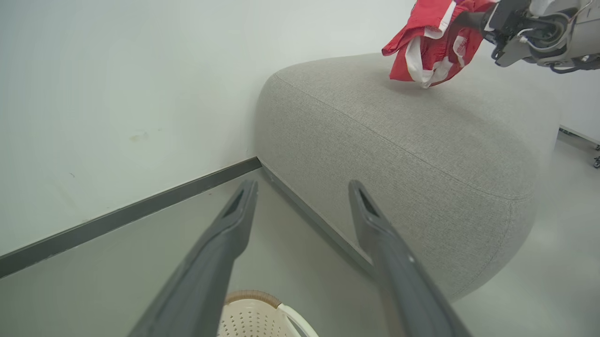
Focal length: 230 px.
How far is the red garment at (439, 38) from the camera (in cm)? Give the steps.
True size ≈ 12.1 cm
Edges: (409, 17), (471, 60)
Apparent size = √((471 − 409)² + (60 − 17)²) = 75 px
Distance from the camera = focal length × true size / apparent size = 230 × 12.1 / 75 = 37.1 cm
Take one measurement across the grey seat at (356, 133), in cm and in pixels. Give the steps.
True size ≈ 49.7 cm
Edges: (260, 96), (534, 203)
Apparent size = √((534 − 260)² + (203 − 96)²) = 294 px
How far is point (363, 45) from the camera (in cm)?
71.8
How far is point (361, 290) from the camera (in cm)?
47.4
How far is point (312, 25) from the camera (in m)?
0.557
